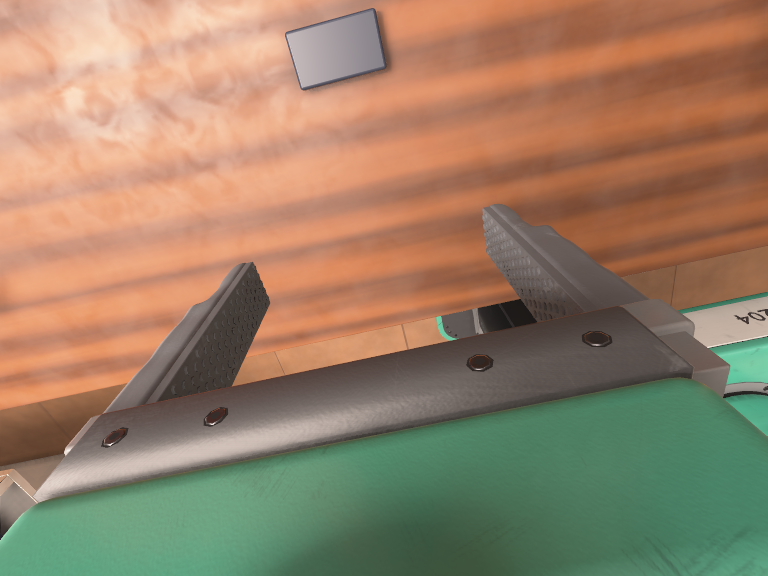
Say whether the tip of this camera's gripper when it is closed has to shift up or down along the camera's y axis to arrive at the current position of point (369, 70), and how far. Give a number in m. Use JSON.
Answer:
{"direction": "up", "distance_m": 0.154}

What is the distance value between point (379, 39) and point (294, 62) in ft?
0.219

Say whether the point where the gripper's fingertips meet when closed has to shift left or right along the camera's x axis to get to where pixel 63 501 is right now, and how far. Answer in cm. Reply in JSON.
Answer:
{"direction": "left", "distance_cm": 4.5}

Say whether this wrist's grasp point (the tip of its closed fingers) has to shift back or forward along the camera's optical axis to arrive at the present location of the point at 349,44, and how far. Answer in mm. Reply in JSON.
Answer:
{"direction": "forward", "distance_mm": 101}

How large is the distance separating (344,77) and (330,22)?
0.036 metres

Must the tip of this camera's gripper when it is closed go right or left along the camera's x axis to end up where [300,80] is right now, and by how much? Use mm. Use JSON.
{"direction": "left", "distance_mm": 59}

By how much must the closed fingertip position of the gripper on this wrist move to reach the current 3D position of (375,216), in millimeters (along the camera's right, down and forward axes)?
(-2, -52, 173)

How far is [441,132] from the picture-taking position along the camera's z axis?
32.6 cm

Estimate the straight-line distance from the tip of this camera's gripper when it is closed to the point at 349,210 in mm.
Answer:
181

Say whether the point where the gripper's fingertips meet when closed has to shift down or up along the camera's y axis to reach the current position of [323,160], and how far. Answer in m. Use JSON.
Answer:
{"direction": "up", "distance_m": 0.097}

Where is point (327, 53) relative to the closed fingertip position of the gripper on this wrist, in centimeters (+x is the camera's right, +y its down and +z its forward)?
(-3.7, -16.3, 10.3)

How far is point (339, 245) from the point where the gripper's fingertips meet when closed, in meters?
0.190

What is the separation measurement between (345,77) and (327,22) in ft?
0.122

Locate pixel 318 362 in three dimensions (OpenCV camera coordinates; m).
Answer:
(-0.257, 0.292, 1.491)

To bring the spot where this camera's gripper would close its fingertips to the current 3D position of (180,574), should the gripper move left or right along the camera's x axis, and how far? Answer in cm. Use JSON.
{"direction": "left", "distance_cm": 1.9}

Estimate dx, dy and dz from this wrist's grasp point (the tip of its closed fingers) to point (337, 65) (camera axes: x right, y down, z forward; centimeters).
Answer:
(-2.9, -15.6, 10.7)

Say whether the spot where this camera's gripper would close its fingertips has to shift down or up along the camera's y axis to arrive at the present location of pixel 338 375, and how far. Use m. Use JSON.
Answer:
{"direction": "down", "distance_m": 0.032}

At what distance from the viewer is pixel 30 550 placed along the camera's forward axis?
0.054 meters

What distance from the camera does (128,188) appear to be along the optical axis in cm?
33.8

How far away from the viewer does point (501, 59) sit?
303 mm
